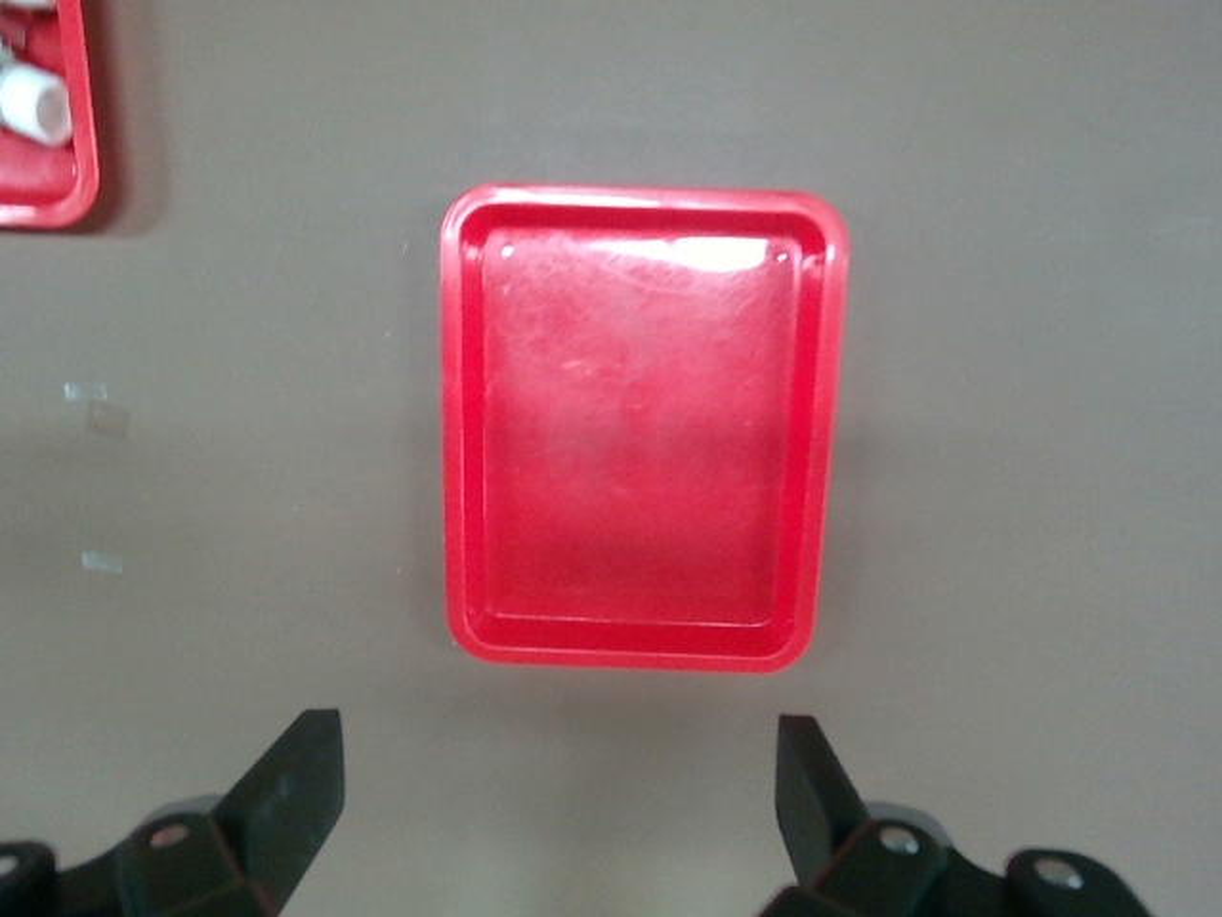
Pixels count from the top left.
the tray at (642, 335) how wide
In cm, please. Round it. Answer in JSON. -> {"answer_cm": 26}
